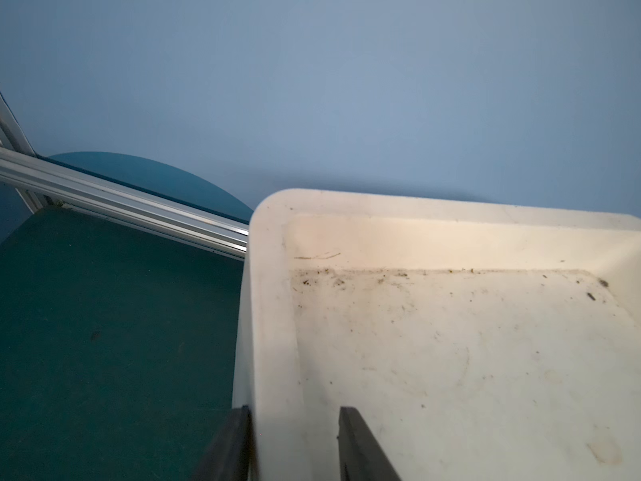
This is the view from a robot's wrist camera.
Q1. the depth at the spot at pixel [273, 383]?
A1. 3.3 inches

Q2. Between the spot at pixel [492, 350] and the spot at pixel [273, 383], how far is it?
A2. 4.9 inches

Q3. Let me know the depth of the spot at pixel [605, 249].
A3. 7.7 inches

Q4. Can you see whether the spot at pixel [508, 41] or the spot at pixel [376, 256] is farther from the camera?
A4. The spot at pixel [508, 41]

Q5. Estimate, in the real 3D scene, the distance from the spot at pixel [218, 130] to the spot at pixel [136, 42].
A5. 3.9 inches

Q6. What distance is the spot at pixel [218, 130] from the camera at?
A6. 12.0 inches

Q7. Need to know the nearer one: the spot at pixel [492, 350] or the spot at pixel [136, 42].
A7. The spot at pixel [492, 350]

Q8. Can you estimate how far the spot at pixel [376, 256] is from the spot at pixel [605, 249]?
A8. 6.3 inches

